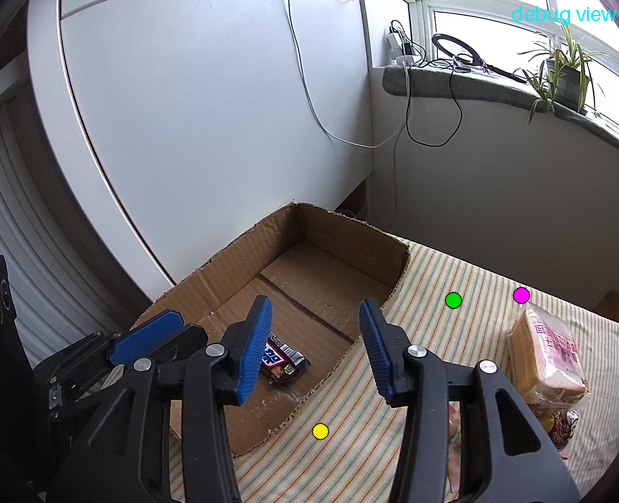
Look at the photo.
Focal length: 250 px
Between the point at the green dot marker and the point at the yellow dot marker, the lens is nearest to the point at the yellow dot marker.
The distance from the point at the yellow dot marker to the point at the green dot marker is 19 cm.
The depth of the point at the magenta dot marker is 22 cm.
